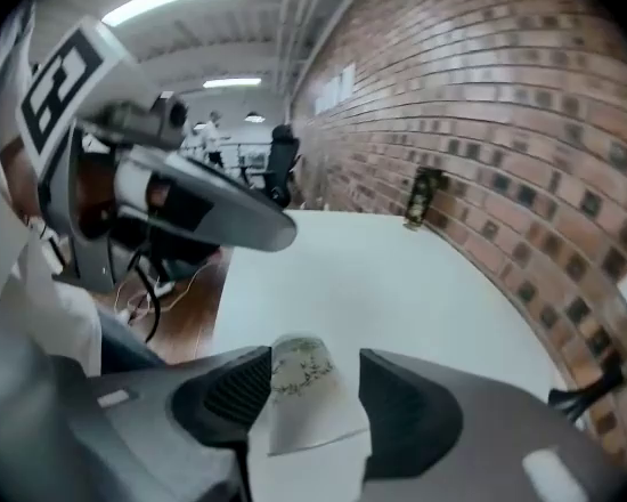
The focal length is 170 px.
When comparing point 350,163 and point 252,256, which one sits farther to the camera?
point 350,163

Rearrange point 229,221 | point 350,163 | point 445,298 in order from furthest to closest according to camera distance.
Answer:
point 350,163
point 445,298
point 229,221

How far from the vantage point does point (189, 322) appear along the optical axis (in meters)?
0.925

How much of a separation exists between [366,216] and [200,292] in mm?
1267

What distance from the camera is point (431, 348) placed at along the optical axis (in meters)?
0.189

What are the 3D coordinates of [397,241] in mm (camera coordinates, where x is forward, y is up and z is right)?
(435, 28, 224)

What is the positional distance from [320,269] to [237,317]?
15.9cm

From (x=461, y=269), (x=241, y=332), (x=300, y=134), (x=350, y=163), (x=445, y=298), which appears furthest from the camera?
(x=300, y=134)

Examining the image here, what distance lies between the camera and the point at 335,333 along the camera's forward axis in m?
0.201

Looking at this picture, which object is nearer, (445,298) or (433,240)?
(445,298)

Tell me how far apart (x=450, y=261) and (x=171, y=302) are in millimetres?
1580

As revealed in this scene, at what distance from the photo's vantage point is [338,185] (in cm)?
142.5

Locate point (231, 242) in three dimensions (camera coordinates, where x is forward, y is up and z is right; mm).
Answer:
(93, 5, -47)

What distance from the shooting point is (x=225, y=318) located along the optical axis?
198 millimetres

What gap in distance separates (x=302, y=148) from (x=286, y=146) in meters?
1.681

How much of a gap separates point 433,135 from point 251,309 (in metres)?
0.762

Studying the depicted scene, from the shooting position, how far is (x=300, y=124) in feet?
10.030

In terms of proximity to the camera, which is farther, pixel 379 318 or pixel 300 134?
pixel 300 134

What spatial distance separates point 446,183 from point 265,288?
2.046ft

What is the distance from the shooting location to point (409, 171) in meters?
0.632

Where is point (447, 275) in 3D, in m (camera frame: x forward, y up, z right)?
(0.334, -0.052, 0.306)

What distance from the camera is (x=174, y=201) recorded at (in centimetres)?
6.5

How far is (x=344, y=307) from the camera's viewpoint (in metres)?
0.238
